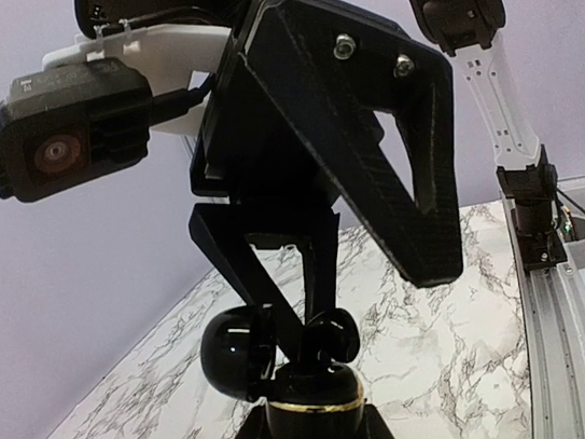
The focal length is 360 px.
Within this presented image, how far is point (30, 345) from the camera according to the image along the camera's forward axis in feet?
1.720

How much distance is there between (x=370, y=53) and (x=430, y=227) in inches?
1.97

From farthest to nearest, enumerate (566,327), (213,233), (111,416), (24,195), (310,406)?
(111,416)
(566,327)
(213,233)
(24,195)
(310,406)

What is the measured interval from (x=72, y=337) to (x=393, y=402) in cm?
60.2

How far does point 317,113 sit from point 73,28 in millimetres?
916

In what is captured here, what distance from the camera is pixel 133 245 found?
0.775 m

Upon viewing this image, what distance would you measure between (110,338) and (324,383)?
74.2cm

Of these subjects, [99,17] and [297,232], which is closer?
[99,17]

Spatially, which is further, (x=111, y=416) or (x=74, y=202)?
(x=74, y=202)

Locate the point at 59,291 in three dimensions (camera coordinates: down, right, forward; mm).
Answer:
(136, -456, 602)

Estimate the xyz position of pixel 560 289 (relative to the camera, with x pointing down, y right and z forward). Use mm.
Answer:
(88, 343, 372)

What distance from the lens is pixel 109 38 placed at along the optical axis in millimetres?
101

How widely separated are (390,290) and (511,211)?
0.953ft

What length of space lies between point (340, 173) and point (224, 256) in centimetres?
7.0

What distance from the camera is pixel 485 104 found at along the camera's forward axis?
1.269ft

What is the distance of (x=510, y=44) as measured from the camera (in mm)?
560

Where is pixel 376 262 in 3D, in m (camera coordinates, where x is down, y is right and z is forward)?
(0.077, 0.150, 0.633)

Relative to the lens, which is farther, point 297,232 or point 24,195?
point 297,232

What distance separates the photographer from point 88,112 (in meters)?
0.091

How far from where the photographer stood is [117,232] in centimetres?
74.7

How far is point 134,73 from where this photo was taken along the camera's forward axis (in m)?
0.098

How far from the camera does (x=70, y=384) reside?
0.569 metres

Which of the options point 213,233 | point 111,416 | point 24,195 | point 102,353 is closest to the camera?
point 24,195
